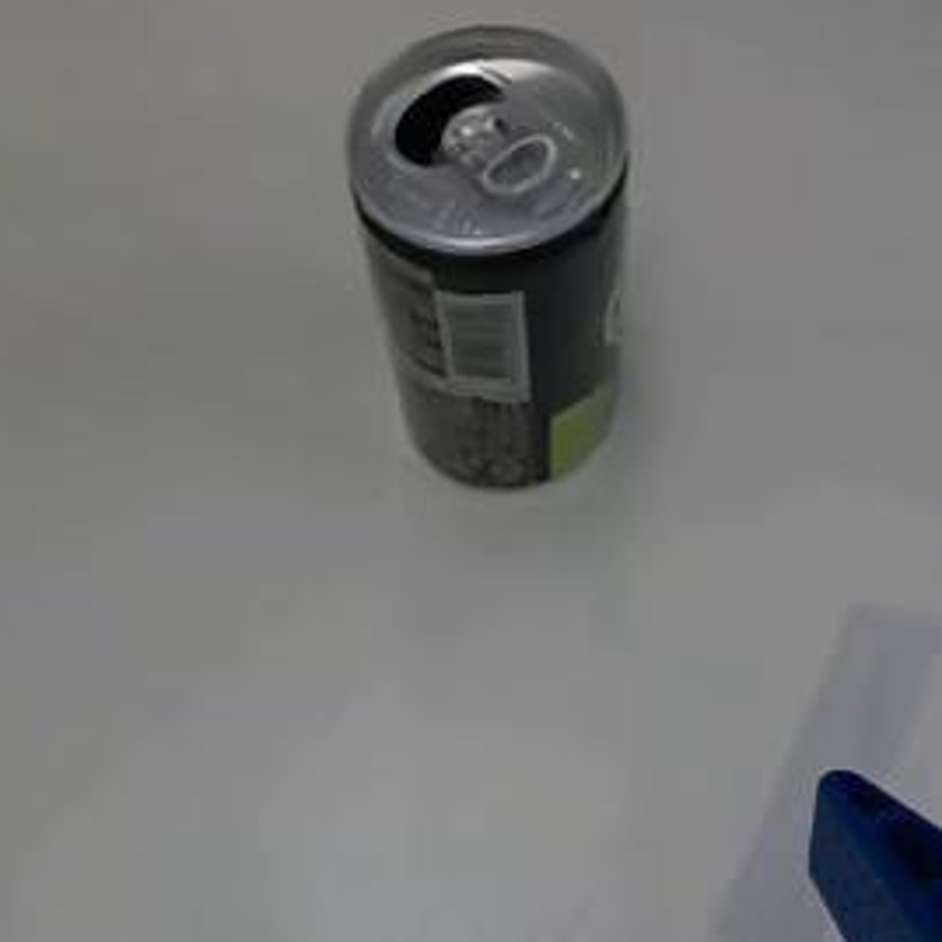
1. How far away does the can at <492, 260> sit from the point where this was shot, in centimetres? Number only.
24.3
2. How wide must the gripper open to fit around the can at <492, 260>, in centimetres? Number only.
4.8
